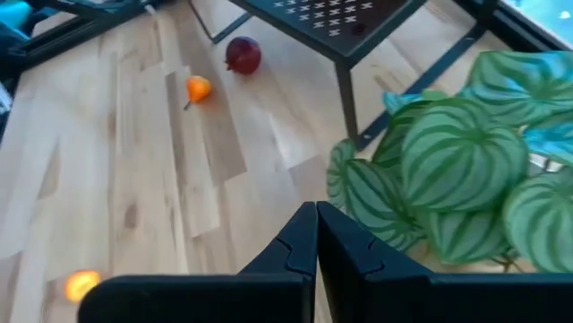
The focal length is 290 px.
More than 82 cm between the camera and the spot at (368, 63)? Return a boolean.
False

